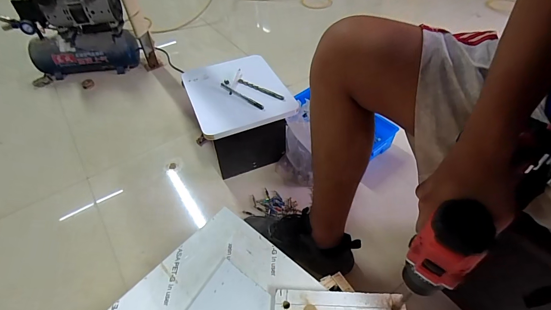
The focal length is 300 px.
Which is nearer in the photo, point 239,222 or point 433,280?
point 433,280

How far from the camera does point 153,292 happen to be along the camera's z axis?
523 millimetres

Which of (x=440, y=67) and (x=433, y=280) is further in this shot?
(x=440, y=67)

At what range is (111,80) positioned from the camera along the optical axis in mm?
1294

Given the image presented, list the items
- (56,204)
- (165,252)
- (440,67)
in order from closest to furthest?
(440,67) < (165,252) < (56,204)

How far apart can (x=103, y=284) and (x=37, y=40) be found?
105.7 cm

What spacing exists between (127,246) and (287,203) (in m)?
0.438

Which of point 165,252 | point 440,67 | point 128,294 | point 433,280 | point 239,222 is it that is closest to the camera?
point 433,280

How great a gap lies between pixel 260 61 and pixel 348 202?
51.8 cm

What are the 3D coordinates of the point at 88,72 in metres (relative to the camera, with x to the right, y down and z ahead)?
(-0.806, -0.355, 1.311)

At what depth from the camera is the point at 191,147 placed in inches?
40.45

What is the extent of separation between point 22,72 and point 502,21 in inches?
89.48

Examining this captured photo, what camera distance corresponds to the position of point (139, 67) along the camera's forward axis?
1332mm

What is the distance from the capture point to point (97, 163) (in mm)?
982

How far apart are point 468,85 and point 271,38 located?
1.373m

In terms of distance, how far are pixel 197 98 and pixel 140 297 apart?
0.495 metres

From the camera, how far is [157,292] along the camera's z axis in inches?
20.60

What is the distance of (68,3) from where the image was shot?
3.588 feet

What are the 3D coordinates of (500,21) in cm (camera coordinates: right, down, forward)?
(115.9, -68.7, 156.8)

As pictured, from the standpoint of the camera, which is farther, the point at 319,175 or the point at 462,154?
the point at 319,175

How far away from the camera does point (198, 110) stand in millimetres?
778

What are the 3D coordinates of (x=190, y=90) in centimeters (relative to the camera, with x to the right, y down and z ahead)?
(-23.6, -17.9, 84.4)

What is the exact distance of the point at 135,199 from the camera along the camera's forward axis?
2.955ft
